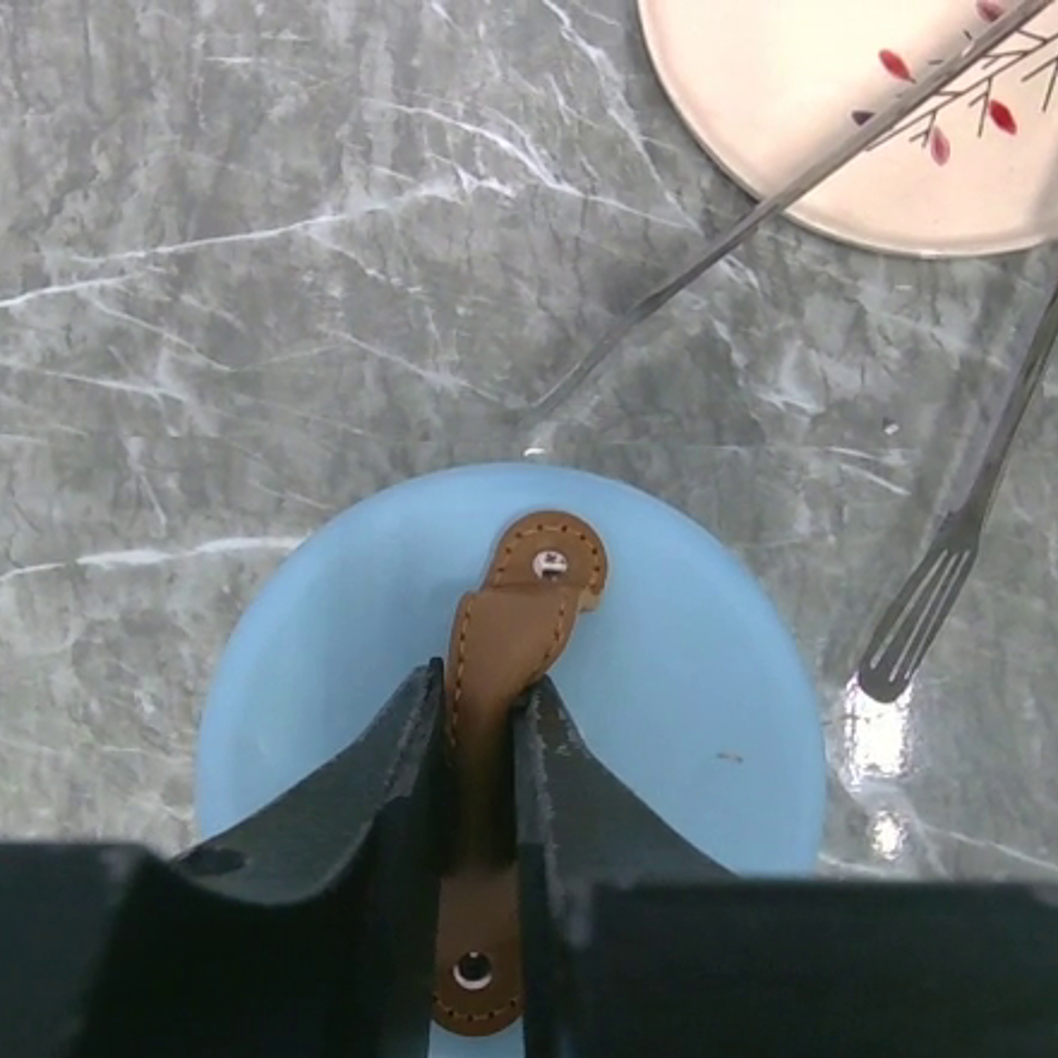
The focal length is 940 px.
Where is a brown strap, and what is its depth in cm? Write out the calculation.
Position in the image: (545, 576)
Endpoints: (444, 1025), (548, 513)
Size in pixels = sqrt((548 - 444)**2 + (1025 - 513)**2) = 522 px
Actual size ~ 8.2 cm
Distance from the camera = focal length * actual size / size in pixels = 940 * 8.2 / 522 = 14.8 cm
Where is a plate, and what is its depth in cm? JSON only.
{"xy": [984, 173], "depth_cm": 31.1}
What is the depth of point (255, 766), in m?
0.159
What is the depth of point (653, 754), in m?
0.158
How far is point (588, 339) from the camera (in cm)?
32.4
